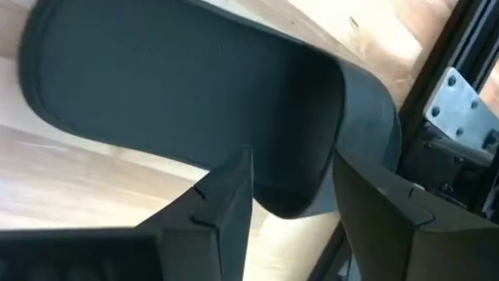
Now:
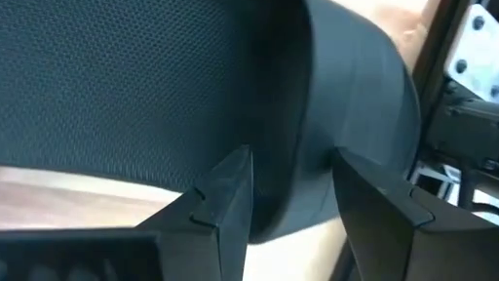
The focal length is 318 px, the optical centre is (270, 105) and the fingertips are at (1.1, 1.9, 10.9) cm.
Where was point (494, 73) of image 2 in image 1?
[460, 118]
